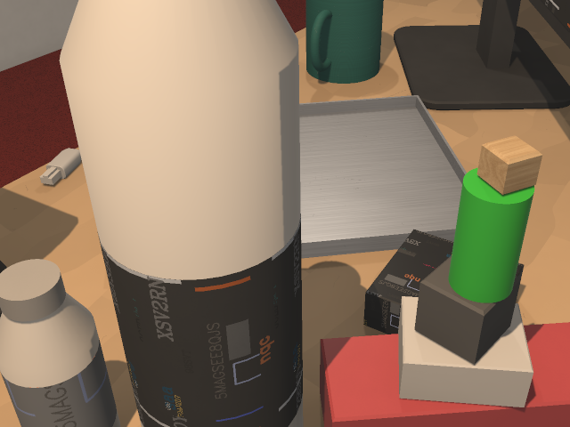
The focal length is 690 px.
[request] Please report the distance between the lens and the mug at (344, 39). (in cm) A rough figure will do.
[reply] 74
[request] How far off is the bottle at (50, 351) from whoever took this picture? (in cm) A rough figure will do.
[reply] 33
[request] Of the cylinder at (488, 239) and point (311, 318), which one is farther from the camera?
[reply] point (311, 318)
